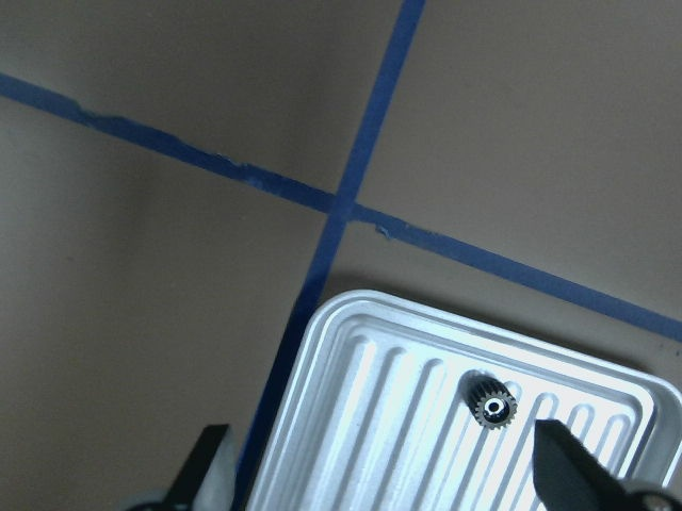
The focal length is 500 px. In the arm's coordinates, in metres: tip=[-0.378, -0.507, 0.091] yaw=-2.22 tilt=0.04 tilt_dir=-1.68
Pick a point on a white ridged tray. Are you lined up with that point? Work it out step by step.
White ridged tray: pixel (375, 431)
Going straight down, the gripper lands at: (361, 355)
Offset right in the picture ≈ 0.006 m
Offset up in the picture ≈ -0.041 m
Picture right, in the arm's axes = (cos(yaw), sin(yaw)) = (cos(-2.22), sin(-2.22)) = (-0.605, -0.797)
Picture up, in the arm's axes = (-sin(yaw), cos(yaw)) = (0.797, -0.605)
Move = offset right · picture right + offset up · picture up = 0.006 · (-0.605, -0.797) + (-0.041) · (0.797, -0.605) = (-0.036, 0.020) m
Goal = tip + move = (-0.378, -0.507) + (-0.036, 0.020) = (-0.414, -0.487) m
Length of the move = √((-0.036)² + 0.020²) = 0.041 m
Lined up (within 0.02 m)? 0.041 ≥ 0.02, so no
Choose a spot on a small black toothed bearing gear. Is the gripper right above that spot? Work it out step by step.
Small black toothed bearing gear: pixel (491, 404)
Going straight down, the gripper lands at: (361, 355)
Offset right in the picture ≈ 0.062 m
Offset up in the picture ≈ -0.024 m
Picture right, in the arm's axes = (cos(yaw), sin(yaw)) = (cos(-2.22), sin(-2.22)) = (-0.605, -0.797)
Picture up, in the arm's axes = (-sin(yaw), cos(yaw)) = (0.797, -0.605)
Move = offset right · picture right + offset up · picture up = 0.062 · (-0.605, -0.797) + (-0.024) · (0.797, -0.605) = (-0.057, -0.035) m
Goal = tip + move = (-0.378, -0.507) + (-0.057, -0.035) = (-0.435, -0.542) m
Length of the move = √((-0.057)² + (-0.035)²) = 0.067 m
Lined up (within 0.02 m)? 0.067 ≥ 0.02, so no
